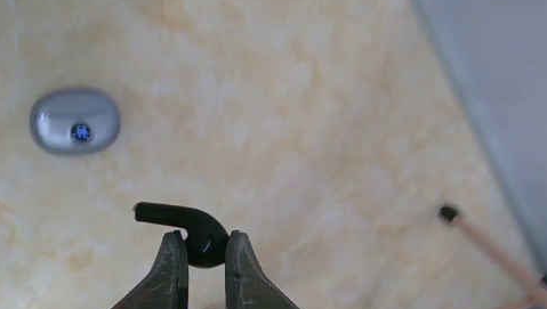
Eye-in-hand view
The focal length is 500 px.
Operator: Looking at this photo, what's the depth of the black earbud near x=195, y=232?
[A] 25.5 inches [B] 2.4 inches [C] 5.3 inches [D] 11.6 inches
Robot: [C] 5.3 inches
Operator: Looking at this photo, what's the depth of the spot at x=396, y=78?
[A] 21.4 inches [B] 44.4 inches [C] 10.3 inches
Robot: [A] 21.4 inches
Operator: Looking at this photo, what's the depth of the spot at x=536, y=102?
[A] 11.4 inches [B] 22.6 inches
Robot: [B] 22.6 inches
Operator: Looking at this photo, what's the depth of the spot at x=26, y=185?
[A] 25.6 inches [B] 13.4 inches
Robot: [B] 13.4 inches
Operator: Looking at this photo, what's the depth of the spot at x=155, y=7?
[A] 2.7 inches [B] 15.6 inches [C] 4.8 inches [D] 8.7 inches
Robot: [B] 15.6 inches
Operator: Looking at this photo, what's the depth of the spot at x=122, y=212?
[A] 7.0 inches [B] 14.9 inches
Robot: [B] 14.9 inches
